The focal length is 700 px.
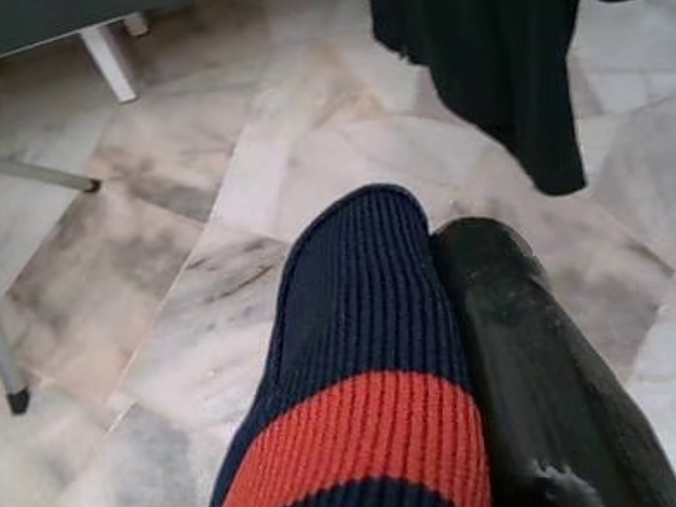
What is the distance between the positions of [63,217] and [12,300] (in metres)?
0.17

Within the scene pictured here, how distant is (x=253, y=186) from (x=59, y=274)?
1.137 ft

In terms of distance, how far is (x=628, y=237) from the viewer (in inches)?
35.29

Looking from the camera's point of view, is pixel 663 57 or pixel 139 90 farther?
pixel 139 90

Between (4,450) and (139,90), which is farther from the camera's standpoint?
(139,90)

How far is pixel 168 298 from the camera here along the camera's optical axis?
102.5 cm

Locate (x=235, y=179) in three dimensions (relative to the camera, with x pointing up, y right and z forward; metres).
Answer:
(0.121, -0.169, 1.151)

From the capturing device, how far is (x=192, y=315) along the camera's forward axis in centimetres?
99.2

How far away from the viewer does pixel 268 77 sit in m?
1.31

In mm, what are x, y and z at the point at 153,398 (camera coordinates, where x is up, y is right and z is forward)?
(-195, -248, 919)

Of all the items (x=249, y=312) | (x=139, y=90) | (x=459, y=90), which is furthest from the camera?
(x=139, y=90)

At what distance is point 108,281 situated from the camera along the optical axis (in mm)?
1081

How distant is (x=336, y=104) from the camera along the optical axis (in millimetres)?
1203

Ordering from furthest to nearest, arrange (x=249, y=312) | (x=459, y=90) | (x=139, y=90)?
(x=139, y=90), (x=249, y=312), (x=459, y=90)

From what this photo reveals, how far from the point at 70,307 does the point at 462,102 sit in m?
0.66

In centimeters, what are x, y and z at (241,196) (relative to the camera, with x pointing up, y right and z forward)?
(9.1, -15.6, 112.5)

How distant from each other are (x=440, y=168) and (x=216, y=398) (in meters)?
0.47

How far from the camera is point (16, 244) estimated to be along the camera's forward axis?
119.6 cm

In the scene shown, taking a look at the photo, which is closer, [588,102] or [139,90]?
[588,102]

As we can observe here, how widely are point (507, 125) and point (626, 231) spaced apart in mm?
222

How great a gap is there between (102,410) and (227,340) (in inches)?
7.60

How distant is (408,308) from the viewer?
0.226 feet

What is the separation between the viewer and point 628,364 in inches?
31.36
